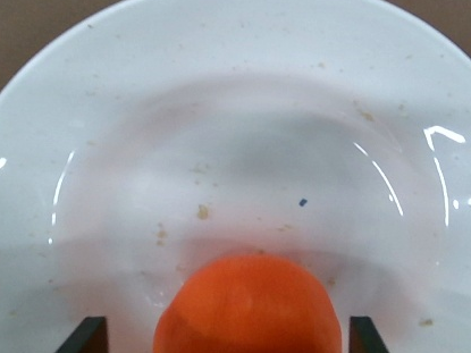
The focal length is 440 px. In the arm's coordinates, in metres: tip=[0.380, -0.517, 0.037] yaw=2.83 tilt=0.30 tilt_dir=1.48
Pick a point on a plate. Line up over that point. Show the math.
Plate: pixel (282, 115)
Where the gripper would land: (229, 328)
Gap right in the picture ~ 0.025 m
Gap up in the picture ~ 0.070 m
Picture right, in the arm's axes = (cos(yaw), sin(yaw)) = (cos(2.83), sin(2.83)) = (-0.952, 0.307)
Picture up, in the arm's axes = (-sin(yaw), cos(yaw)) = (-0.307, -0.952)
Move = gap right * picture right + gap up * picture up = 0.025 * (-0.952, 0.307) + 0.070 * (-0.307, -0.952) = (-0.045, -0.059) m
Target = tip + move = (0.380, -0.517) + (-0.045, -0.059) = (0.335, -0.576) m
Distance to move = sqrt((-0.045)**2 + (-0.059)**2) = 0.074 m
Lined up before the move (within 0.02 m)? 0.074 >= 0.02, so no
